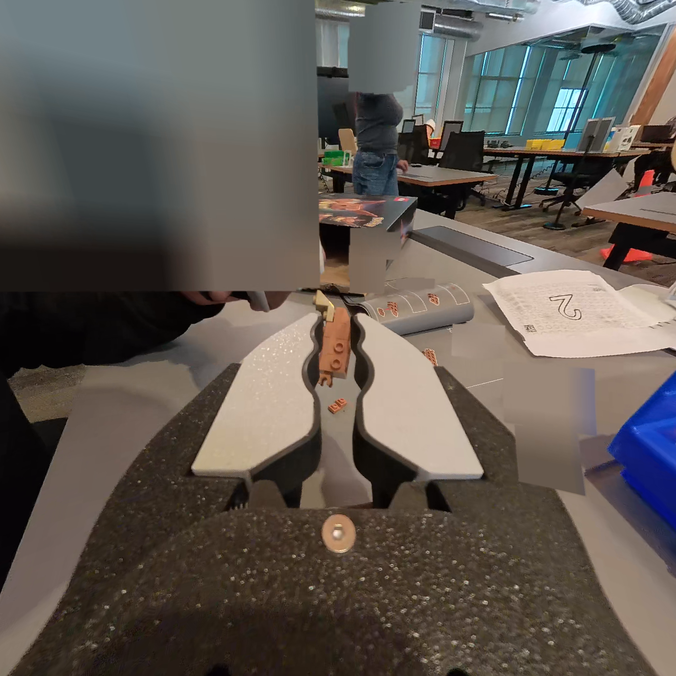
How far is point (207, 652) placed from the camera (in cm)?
3.8

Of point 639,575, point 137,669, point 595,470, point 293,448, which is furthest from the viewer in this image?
point 595,470

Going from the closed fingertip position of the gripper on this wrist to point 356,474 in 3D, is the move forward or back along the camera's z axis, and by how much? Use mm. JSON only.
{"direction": "forward", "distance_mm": 60}

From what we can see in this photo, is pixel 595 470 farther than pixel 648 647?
Yes

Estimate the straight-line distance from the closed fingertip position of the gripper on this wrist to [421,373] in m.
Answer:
0.062

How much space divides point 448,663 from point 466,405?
5.5 cm

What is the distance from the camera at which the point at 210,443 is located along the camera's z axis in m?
0.069

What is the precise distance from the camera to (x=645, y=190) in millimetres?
2366

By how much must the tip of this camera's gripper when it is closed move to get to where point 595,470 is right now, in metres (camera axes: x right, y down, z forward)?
(0.183, 0.104, 0.057)

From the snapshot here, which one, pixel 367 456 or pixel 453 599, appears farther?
pixel 367 456

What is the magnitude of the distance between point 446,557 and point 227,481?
45 millimetres

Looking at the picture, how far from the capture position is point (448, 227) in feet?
2.286

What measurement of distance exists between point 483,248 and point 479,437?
60.2 centimetres

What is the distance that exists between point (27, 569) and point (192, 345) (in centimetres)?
21.0

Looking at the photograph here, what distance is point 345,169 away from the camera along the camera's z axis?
3141 millimetres

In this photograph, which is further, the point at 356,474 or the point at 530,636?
the point at 356,474

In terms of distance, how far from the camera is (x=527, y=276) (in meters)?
0.386

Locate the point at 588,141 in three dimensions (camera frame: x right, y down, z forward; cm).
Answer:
(266.3, -209.0, 301.5)

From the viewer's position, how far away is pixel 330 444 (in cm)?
22.3

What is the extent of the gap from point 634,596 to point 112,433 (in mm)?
357

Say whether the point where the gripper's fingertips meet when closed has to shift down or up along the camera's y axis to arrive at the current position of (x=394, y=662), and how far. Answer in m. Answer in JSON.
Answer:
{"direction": "down", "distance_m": 0.052}

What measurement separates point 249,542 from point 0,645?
0.208 metres

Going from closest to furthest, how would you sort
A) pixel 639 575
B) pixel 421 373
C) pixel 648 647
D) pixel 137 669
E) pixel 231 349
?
pixel 137 669, pixel 421 373, pixel 648 647, pixel 639 575, pixel 231 349

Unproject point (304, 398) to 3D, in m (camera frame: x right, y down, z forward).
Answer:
(-0.010, 0.017, 0.082)

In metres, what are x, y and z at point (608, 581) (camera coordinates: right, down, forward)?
(0.145, 0.131, 0.153)

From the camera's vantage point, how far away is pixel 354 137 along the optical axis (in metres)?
3.159

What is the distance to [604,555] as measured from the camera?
6.38 inches
